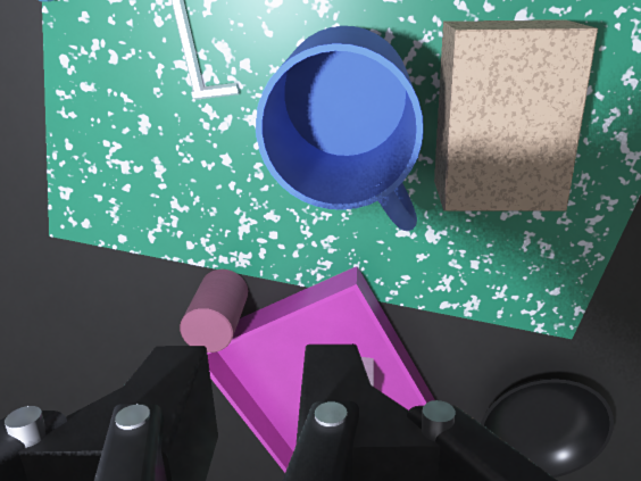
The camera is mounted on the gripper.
Q1. the depth at the mug at (342, 124), in centimetres? Leave out the unit.
A1. 35.7

Q2. What distance is the tray at (279, 356) from the camera at, in centimetres? Leave out the unit.
A2. 43.8

Q3. Estimate the true distance between the tray at (279, 356) and the mug at (342, 124). I need it in centimetres. Leave out the unit.
A3. 18.6

